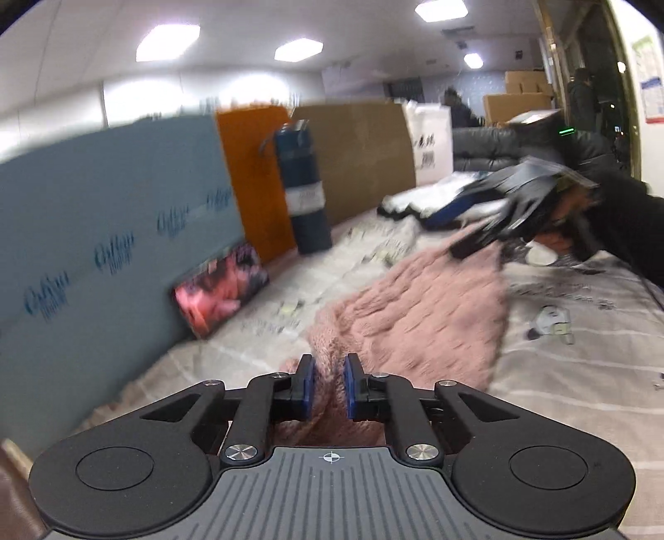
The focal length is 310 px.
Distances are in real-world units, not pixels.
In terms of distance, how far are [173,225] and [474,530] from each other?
37.6 centimetres

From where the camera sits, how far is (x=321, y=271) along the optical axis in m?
0.444

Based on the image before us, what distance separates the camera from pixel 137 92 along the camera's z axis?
2.831 meters

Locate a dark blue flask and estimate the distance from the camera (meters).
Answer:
(305, 187), 0.480 meters

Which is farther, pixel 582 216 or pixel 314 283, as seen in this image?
pixel 314 283

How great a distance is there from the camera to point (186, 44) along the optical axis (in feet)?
8.358

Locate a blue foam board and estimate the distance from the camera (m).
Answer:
[112,233], 0.252 m

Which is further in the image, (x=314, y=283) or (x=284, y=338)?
(x=314, y=283)

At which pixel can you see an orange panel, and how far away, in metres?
(253, 175), 0.473 metres

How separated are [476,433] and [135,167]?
36.5cm

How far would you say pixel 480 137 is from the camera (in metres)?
1.640

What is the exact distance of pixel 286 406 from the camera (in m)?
0.093

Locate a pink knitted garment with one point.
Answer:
(423,316)

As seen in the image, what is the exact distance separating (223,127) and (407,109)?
25.24 inches

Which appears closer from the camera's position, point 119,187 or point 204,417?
point 204,417

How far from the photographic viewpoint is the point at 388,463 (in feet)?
0.186

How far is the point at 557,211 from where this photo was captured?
21.6 cm

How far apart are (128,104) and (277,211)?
4.011 metres

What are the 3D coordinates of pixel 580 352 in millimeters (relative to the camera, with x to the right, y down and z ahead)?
(186, 52, 173)

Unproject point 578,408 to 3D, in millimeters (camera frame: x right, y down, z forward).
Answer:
(147, 75, 131)

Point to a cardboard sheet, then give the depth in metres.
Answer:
[361, 154], 0.681 metres

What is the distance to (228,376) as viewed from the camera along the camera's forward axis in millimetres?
256

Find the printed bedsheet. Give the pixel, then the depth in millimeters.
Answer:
[581,332], 191 millimeters
